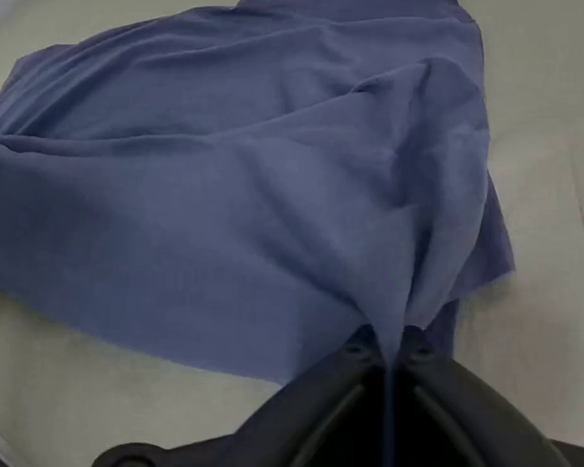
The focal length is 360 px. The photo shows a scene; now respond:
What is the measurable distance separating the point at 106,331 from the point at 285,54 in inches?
8.65

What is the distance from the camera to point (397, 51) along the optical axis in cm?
22.0

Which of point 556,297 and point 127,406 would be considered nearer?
point 556,297

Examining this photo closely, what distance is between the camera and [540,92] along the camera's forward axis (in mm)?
191

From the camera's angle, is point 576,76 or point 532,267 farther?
point 576,76

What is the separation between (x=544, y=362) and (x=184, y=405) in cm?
17.5

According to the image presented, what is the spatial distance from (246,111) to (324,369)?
0.617 feet

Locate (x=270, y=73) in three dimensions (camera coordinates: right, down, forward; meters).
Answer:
(-0.020, -0.111, 0.242)

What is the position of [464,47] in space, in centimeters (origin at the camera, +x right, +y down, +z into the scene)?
(12.1, -13.5, 21.8)

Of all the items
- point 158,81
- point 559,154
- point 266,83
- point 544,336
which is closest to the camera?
point 544,336

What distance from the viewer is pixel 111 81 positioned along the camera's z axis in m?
0.29

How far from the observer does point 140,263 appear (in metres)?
0.21

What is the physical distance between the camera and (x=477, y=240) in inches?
6.10

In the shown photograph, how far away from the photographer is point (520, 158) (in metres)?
0.17

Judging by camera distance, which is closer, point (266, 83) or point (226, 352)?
point (226, 352)

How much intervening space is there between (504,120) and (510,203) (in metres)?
0.06

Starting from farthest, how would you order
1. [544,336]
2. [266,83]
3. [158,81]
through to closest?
[158,81] → [266,83] → [544,336]

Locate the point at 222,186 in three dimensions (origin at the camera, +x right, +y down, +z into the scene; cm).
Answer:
(-4.0, -2.5, 20.5)

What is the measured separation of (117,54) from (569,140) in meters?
0.38

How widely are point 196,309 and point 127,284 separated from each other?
5.1 cm

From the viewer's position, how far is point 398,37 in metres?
0.23

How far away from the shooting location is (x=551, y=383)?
4.96 inches

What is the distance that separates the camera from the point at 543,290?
143 millimetres
